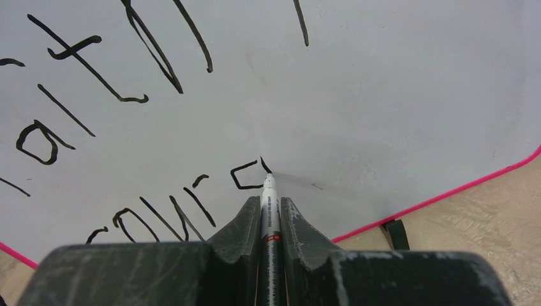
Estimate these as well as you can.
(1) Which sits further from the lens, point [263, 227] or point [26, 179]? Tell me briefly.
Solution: It would be point [26, 179].
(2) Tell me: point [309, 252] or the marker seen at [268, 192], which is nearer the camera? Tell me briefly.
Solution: Point [309, 252].
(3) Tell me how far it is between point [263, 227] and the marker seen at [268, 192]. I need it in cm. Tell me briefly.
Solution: Looks like 3.6 centimetres.
